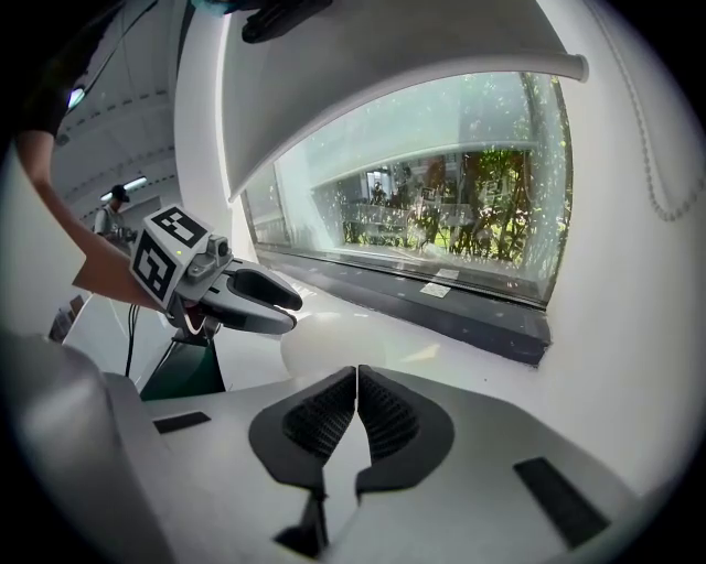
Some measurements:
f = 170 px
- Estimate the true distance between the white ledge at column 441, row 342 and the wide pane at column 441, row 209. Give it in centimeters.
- 27.8 cm
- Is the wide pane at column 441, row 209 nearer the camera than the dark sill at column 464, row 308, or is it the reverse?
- the dark sill
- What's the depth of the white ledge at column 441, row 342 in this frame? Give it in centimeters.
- 22.7 cm
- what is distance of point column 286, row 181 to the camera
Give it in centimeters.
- 61.6 cm
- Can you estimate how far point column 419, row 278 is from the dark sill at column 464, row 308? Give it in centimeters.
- 11.7 cm
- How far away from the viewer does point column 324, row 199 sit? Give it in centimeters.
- 53.3 cm
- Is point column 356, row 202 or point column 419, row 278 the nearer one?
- point column 419, row 278
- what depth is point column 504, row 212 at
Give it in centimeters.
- 24.3 cm
